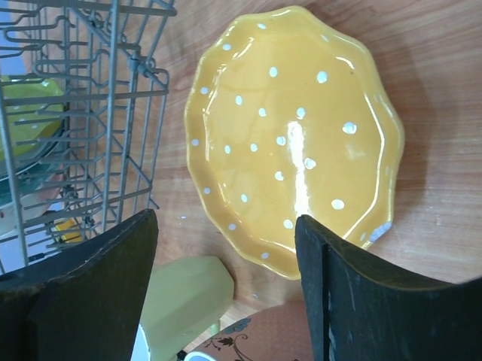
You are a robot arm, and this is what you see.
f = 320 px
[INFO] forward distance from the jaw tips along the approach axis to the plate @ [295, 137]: 9 centimetres
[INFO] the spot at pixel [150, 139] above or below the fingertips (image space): above
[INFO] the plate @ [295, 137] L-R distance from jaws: right: 5 centimetres
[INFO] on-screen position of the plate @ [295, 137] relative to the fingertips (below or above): above
